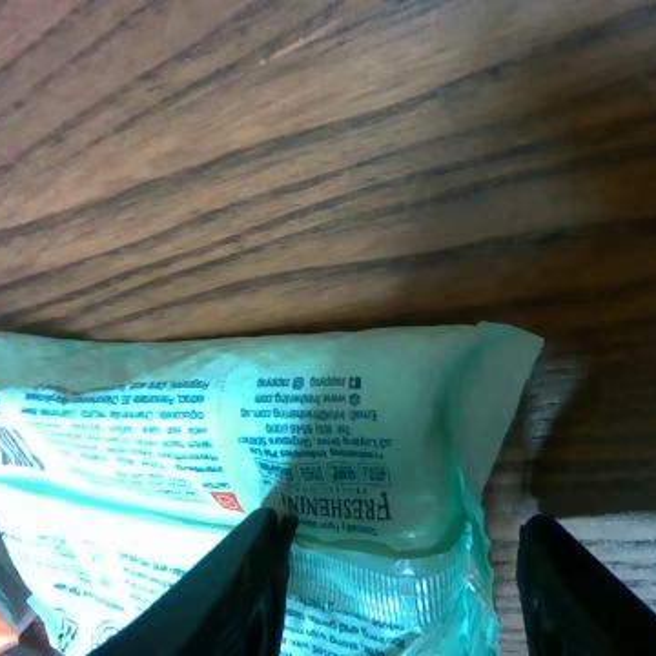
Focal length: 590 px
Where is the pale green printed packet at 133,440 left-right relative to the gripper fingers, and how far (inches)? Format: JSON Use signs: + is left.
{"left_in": 1.9}
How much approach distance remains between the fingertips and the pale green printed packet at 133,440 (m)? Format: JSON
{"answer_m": 0.013}
